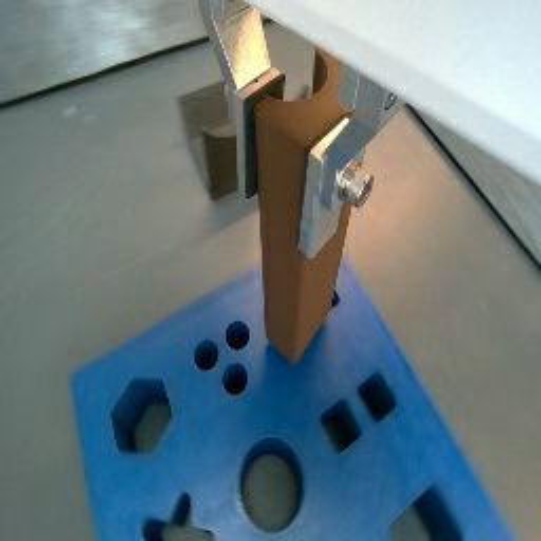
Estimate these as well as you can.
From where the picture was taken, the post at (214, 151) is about 13in away.
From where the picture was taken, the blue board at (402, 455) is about 9in away.
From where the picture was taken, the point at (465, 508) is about 8in away.
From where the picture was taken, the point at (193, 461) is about 9in away.
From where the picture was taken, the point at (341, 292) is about 11in away.
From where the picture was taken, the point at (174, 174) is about 16in away.
